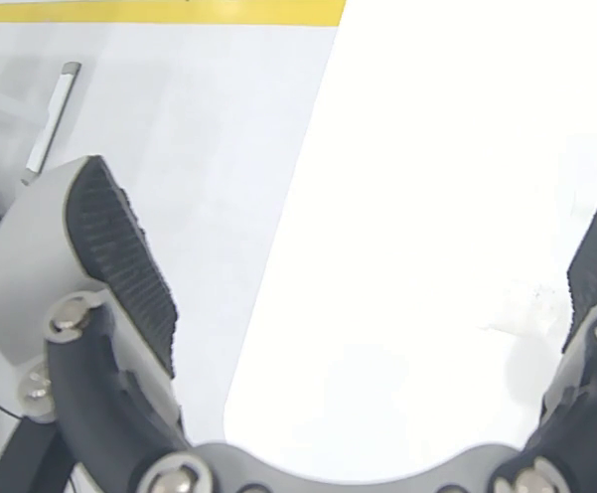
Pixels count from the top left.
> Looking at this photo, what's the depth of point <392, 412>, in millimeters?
roughly 435 millimeters
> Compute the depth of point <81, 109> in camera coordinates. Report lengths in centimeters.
roughly 171.6 centimeters
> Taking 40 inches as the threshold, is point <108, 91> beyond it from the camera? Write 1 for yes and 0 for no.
1
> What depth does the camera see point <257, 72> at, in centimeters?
roughly 136.1 centimeters
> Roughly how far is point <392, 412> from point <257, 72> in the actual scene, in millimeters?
roughly 1152 millimeters
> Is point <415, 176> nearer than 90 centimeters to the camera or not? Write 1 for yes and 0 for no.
1
